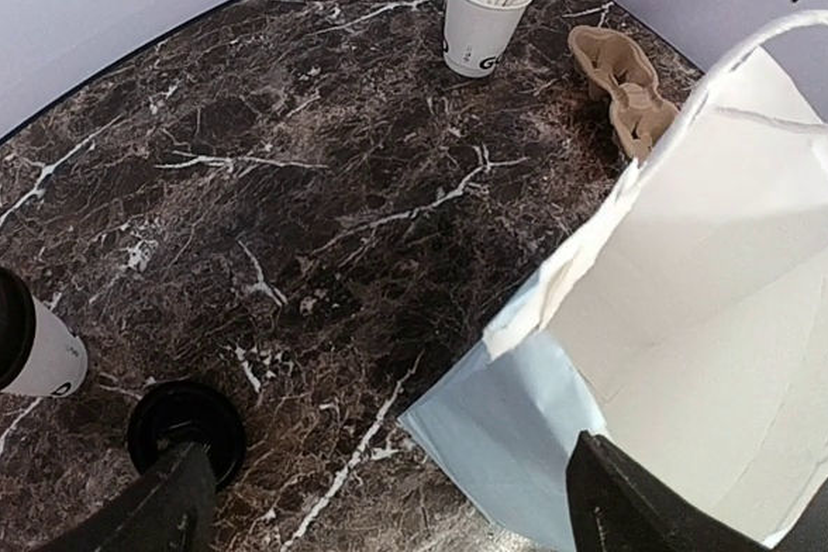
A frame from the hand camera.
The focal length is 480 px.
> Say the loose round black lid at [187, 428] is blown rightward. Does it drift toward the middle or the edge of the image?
the middle
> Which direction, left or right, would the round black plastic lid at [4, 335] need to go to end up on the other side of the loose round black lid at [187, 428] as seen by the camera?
right
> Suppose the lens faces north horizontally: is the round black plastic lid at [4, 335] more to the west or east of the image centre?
west
